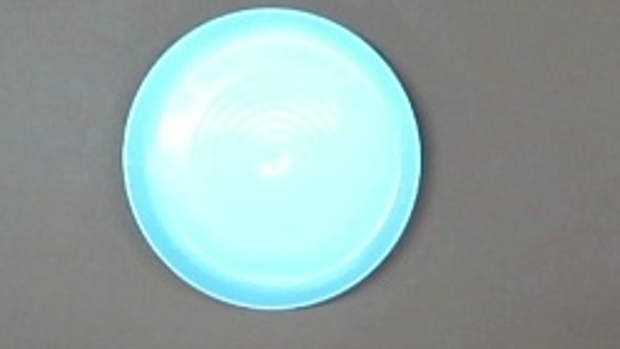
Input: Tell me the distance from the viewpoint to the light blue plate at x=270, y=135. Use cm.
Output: around 61 cm
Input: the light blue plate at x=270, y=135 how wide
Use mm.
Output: around 186 mm
